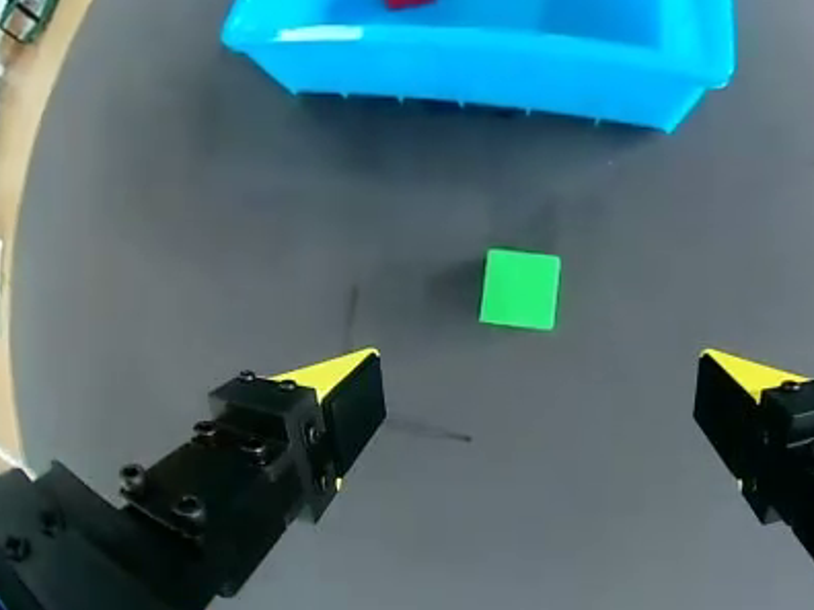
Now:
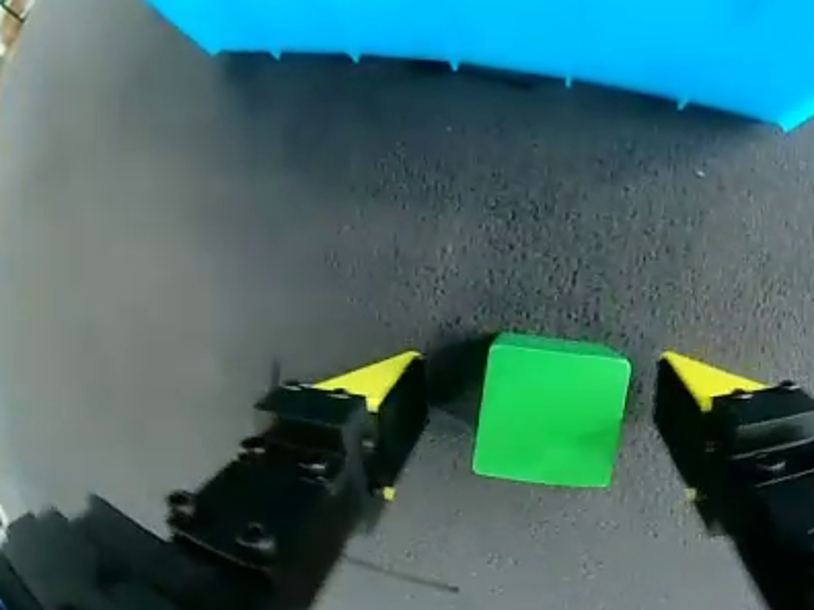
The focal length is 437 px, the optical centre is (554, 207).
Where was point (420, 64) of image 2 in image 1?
[439, 102]
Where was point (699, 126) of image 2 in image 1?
[611, 133]
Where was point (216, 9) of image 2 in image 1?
[306, 69]
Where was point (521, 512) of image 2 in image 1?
[508, 375]
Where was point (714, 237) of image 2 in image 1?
[620, 200]
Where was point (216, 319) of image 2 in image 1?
[308, 268]
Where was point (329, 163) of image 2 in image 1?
[386, 165]
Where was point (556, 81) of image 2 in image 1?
[521, 111]
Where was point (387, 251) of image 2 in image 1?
[426, 216]
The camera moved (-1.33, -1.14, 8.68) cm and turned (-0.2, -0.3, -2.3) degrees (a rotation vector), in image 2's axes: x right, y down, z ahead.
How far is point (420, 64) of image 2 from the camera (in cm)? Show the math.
Same point in image 1: (439, 102)
Lens distortion: too large to triangulate
Estimated depth ≈ 12.7 cm
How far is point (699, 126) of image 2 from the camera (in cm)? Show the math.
Same point in image 1: (611, 133)
Lens distortion: small
With the camera's turn undone = (611, 133) rotated by (0.2, 0.3, 2.3) degrees = (616, 134)
Shift in x = 616 - 699 = -83 px
Pixels from centre = 616 - 554 = 62 px
Depth = (focal length * move right - pixels from centre * move ahead) / shift = (437 * (-1.33) - 62 * 8.68) / (-83) = (-581.21 - 538.16) / (-83) = -1119.37 / (-83) = 13.5 cm
